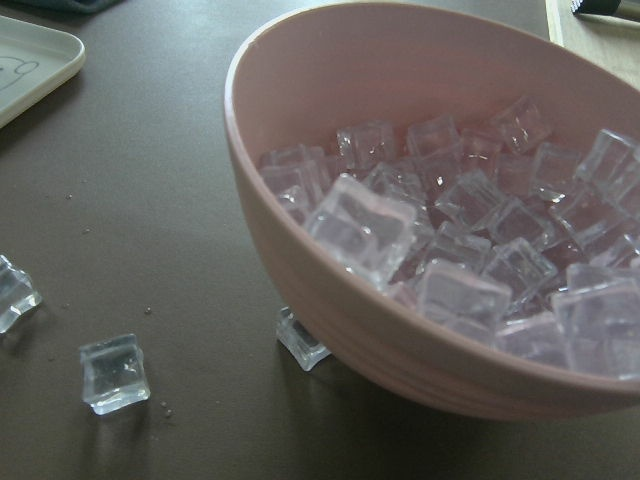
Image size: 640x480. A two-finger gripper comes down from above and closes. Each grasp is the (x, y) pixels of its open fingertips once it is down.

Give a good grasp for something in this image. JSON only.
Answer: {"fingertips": [[59, 394], [173, 361]]}

